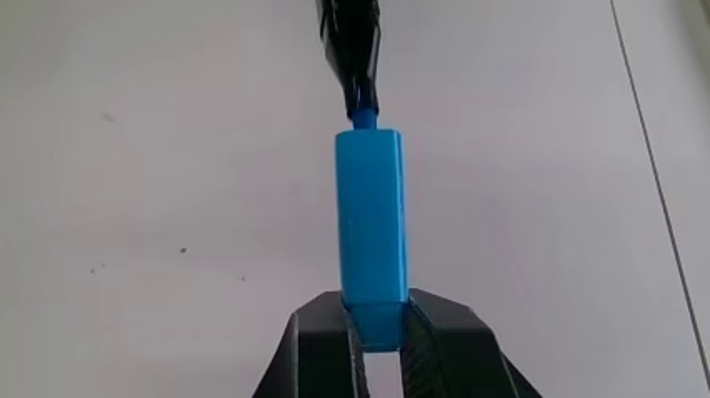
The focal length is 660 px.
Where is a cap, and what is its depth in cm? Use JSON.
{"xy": [370, 233], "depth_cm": 10.0}
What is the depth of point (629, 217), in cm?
24.6
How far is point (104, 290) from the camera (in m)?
0.185
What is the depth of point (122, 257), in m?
0.189
